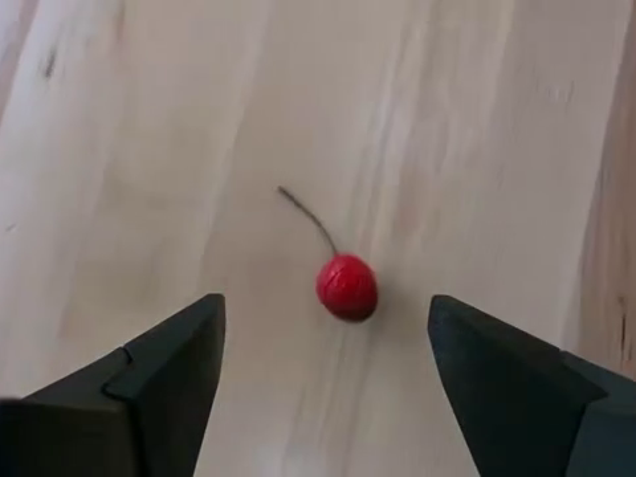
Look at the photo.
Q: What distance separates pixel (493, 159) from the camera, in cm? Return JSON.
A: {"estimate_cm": 14.1}
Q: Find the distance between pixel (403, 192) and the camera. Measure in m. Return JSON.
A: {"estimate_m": 0.138}
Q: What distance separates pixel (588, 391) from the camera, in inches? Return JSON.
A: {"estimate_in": 2.5}
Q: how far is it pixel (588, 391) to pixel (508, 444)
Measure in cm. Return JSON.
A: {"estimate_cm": 2.0}
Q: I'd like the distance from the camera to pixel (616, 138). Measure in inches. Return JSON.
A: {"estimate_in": 5.7}
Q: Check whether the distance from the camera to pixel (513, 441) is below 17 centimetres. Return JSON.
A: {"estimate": true}
